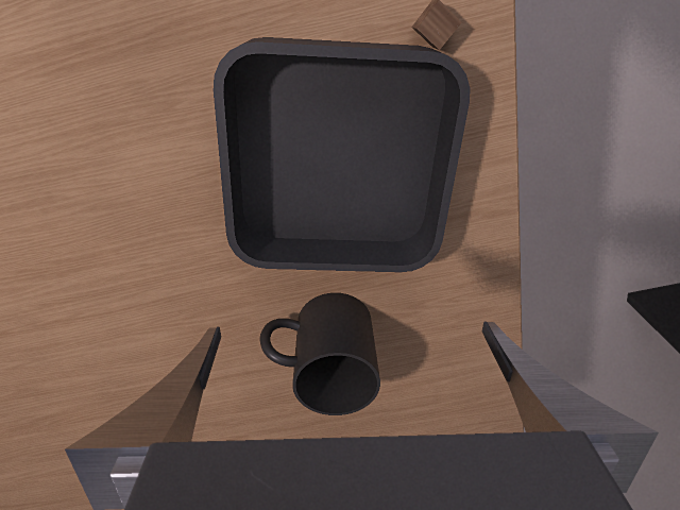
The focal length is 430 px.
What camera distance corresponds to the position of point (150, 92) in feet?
1.143

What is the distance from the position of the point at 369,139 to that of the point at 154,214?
208mm

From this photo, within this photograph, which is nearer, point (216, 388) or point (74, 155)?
point (74, 155)

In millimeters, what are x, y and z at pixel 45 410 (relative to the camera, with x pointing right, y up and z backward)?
(-359, -190, -527)

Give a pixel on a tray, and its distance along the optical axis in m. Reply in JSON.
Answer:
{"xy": [338, 152], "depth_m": 0.374}

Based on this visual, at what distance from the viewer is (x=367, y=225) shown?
41.1cm

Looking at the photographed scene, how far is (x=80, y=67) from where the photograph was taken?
0.337 m

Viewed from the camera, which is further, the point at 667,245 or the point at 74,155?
the point at 667,245

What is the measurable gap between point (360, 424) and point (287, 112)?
0.398m

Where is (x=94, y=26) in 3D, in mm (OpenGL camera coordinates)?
(-184, 171, -323)

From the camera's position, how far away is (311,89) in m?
0.348

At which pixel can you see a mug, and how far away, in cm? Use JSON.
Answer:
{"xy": [329, 336], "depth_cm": 39.4}

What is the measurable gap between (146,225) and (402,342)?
0.295 meters

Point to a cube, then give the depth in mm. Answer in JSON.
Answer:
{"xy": [436, 24], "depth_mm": 310}

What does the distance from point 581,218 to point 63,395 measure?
132.2 cm

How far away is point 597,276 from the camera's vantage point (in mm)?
1386

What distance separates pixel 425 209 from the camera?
1.327 feet

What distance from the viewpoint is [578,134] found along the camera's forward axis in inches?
45.34

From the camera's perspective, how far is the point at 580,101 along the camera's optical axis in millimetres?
1109

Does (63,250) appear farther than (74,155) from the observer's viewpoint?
Yes
